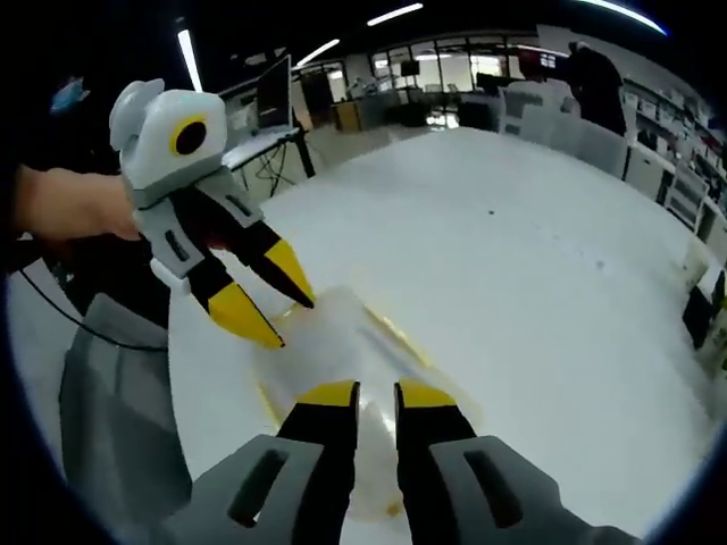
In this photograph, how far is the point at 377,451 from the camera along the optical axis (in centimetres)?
16.7

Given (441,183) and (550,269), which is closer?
(550,269)

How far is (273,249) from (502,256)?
0.939 ft

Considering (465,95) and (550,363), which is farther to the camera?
(465,95)

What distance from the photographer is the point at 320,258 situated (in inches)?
14.33

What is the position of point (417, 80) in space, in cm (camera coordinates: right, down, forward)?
(91.1, -404.6, 368.0)

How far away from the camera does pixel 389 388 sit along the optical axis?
209mm

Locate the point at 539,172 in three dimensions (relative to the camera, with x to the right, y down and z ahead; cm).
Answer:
(42.8, -27.0, 47.1)

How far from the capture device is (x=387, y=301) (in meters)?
0.283

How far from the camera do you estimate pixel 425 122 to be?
388.8 cm

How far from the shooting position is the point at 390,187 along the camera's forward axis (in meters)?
0.495

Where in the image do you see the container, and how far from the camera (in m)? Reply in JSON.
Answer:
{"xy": [341, 341], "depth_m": 0.255}

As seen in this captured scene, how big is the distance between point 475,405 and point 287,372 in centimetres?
19.3

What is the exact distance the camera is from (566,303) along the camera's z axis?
0.222 metres

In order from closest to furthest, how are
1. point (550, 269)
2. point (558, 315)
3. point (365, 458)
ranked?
point (365, 458)
point (558, 315)
point (550, 269)

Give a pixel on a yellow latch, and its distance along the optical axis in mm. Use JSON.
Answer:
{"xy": [398, 335], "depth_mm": 247}

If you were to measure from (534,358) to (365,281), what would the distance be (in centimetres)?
22.4

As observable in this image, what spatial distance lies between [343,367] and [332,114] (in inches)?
217.59

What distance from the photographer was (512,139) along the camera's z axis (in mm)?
700
